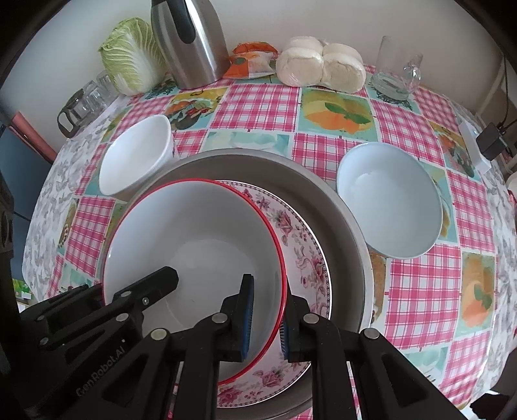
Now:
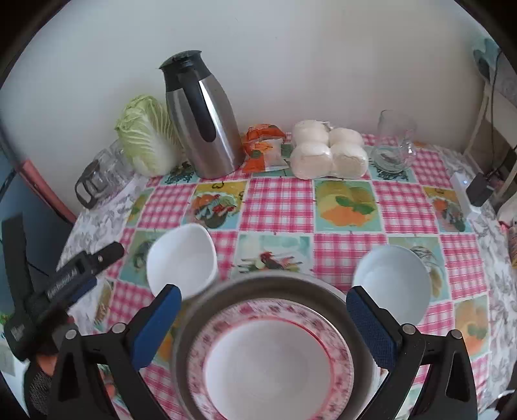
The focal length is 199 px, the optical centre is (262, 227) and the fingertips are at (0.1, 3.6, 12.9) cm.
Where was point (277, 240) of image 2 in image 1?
[251, 136]
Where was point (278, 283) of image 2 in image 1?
[239, 165]
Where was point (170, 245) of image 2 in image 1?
[130, 141]
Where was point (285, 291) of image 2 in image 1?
[248, 176]
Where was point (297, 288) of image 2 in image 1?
[263, 174]
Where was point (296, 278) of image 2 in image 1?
[261, 157]
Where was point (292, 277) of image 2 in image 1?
[256, 157]
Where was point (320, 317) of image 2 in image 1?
[287, 208]
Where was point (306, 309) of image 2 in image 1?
[269, 195]
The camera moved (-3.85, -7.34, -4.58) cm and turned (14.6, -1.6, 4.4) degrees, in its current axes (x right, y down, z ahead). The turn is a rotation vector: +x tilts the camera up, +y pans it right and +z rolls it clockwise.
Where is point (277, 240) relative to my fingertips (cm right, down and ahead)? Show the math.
Match in image 1: (251, 136)
Lens distortion: too large to triangulate
Depth ~ 31.0 cm
Right of the camera = (x - centre x) * depth / focal length = (277 - 262) * 31.0 / 199 = 2.3 cm
Down from the camera = (y - centre y) * depth / focal length = (240 - 227) * 31.0 / 199 = 2.0 cm
From the fingertips = (right, down, depth) - fingertips = (2.3, 2.0, 31.0) - (0.1, 3.6, 12.9) = (2.2, -1.6, 18.1) cm
Between the fingers? no
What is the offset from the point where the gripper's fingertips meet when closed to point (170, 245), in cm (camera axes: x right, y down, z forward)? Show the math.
Match in image 1: (130, 141)
Lens distortion: too large to triangulate
Depth ~ 28.3 cm
Right of the camera ~ -14.2 cm
Down from the camera ~ 2.7 cm
From the fingertips = (right, down, depth) - fingertips = (-14.2, 2.7, 28.3) - (0.1, 3.6, 12.9) = (-14.3, -0.9, 15.4) cm
Between the fingers? no
